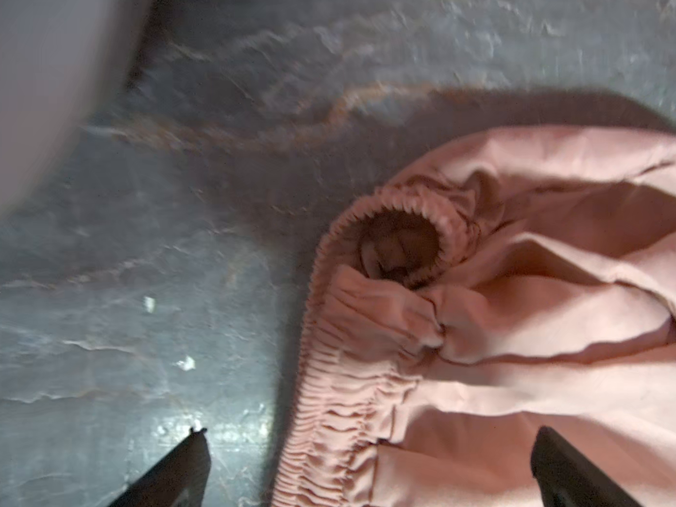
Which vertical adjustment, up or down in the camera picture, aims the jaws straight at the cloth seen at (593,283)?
up

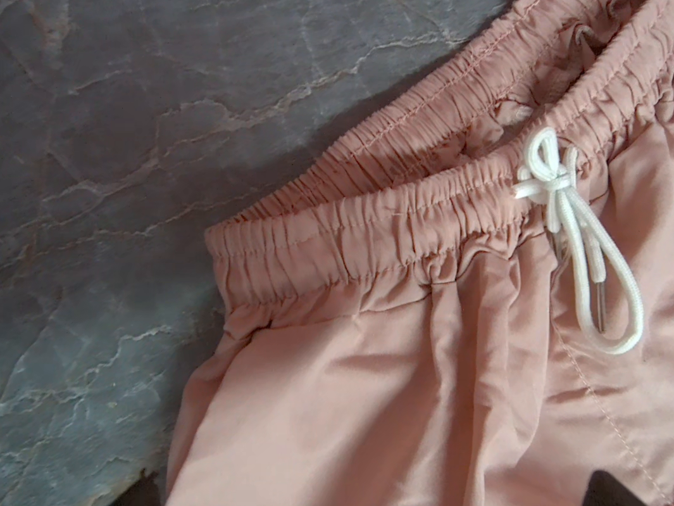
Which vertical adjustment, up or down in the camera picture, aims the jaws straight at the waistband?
up

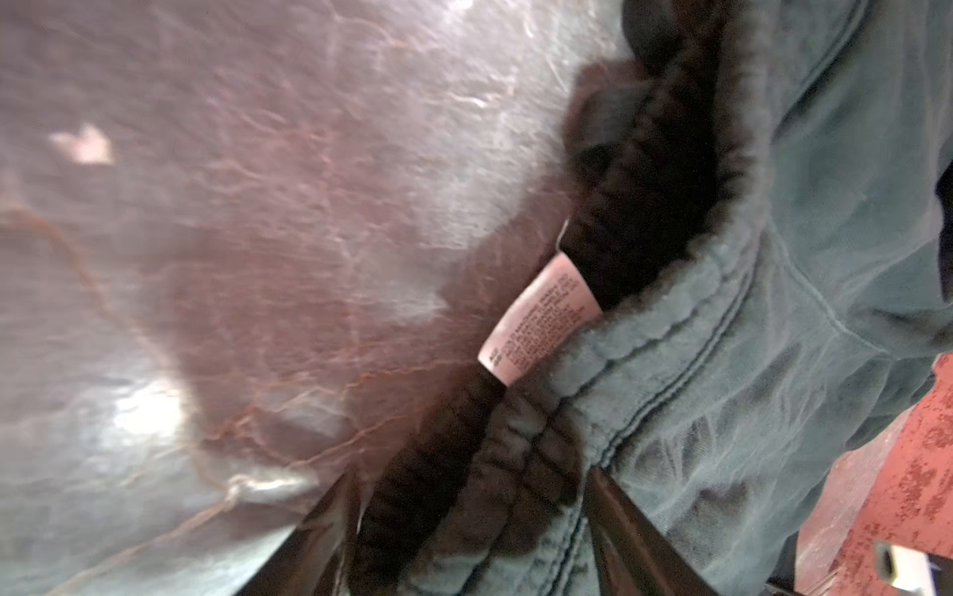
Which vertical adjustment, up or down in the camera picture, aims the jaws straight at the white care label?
up

